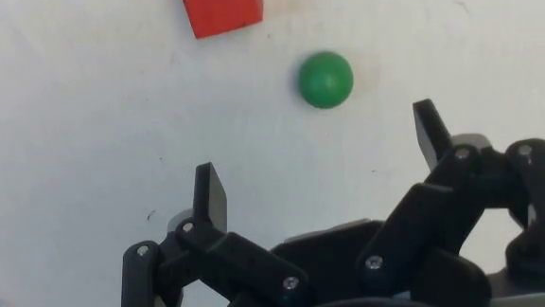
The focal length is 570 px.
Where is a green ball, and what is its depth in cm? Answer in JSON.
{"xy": [325, 80], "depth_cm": 44.3}
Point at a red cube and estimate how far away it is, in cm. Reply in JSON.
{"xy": [220, 9], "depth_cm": 39.8}
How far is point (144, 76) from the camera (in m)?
0.487
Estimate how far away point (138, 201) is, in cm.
57.5
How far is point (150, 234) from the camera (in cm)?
60.4
